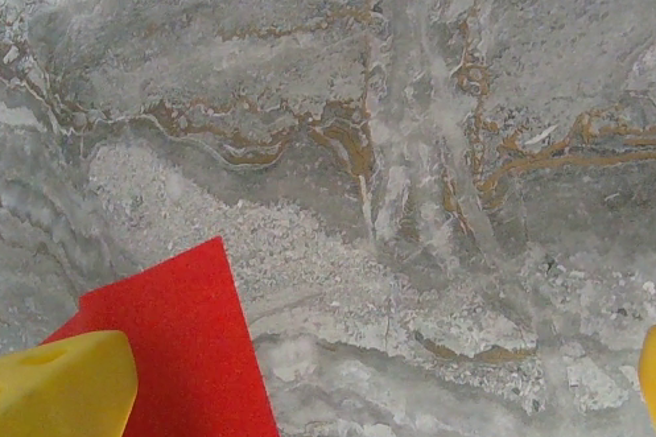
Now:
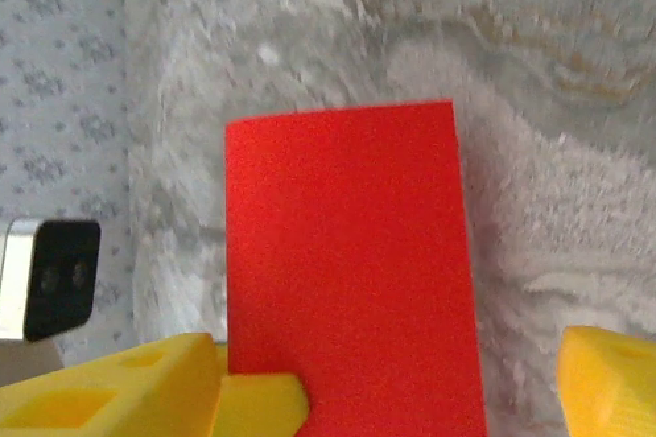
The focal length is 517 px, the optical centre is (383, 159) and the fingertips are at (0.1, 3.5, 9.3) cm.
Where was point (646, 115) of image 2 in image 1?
[291, 169]
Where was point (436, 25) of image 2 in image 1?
[125, 126]
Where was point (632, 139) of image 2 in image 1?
[286, 190]
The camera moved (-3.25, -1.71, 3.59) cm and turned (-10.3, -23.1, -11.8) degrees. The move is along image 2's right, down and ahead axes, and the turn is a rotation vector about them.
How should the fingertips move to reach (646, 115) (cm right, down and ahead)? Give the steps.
Same point in image 1: (291, 169)
Lens distortion: small
With the camera's turn undone = (291, 169) rotated by (10.3, 23.1, 11.8) degrees = (512, 77)
Parallax in x = 512 - 646 = -134 px
Pixels from centre = 512 - 383 = 129 px
Depth = (focal length × move right - pixels from centre × move ahead) / parallax = (517 × (-3.25) - 129 × 3.59) / (-134) = (-1680.25 - 463.11) / (-134) = -2143.36 / (-134) = 16.0 cm
Right of the camera = (x - centre x) × depth / focal length = (646 - 383) × 16.0 / 517 = 8.1 cm
Down from the camera = (y - centre y) × depth / focal length = (115 - 159) × 16.0 / 517 = -1.4 cm
From the fingertips = (right, down, depth) - fingertips = (8.1, -1.4, 16.0) - (0.1, 3.5, 9.3) = (8.0, -4.9, 6.7) cm
Would the fingertips close on that exact spot? no
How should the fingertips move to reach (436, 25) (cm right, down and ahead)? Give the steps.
Same point in image 1: (125, 126)
Lens distortion: small
With the camera's turn undone = (125, 126) rotated by (10.3, 23.1, 11.8) degrees = (367, 10)
Parallax in x = 367 - 436 = -69 px
Pixels from centre = 367 - 383 = -16 px
Depth = (focal length × move right - pixels from centre × move ahead) / parallax = (517 × (-3.25) - (-16) × 3.59) / (-69) = (-1680.25 - (-57.44)) / (-69) = -1622.81 / (-69) = 23.5 cm
Right of the camera = (x - centre x) × depth / focal length = (436 - 383) × 23.5 / 517 = 2.4 cm
Down from the camera = (y - centre y) × depth / focal length = (25 - 159) × 23.5 / 517 = -6.1 cm
From the fingertips = (right, down, depth) - fingertips = (2.4, -6.1, 23.5) - (0.1, 3.5, 9.3) = (2.3, -9.6, 14.2) cm
Would the fingertips close on that exact spot? no
